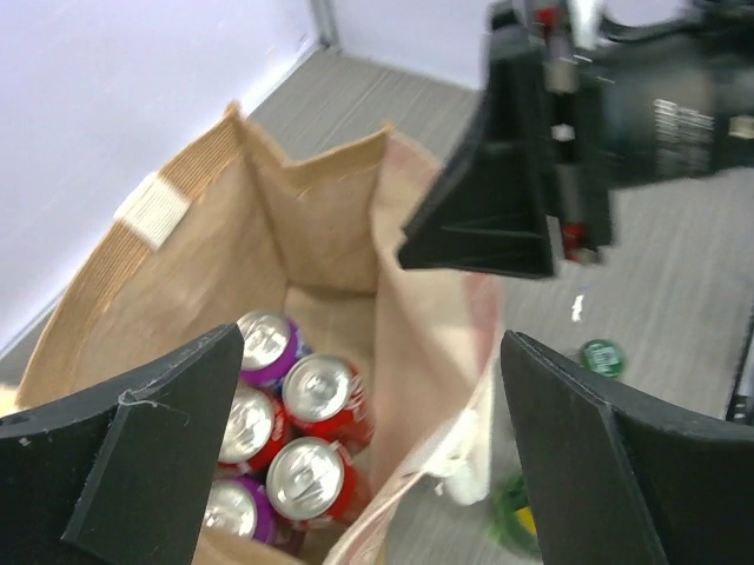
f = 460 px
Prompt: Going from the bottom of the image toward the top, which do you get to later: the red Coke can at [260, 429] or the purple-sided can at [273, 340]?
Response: the purple-sided can

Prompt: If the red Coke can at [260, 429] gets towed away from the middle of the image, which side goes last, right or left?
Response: right

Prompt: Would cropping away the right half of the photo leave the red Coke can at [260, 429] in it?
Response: yes

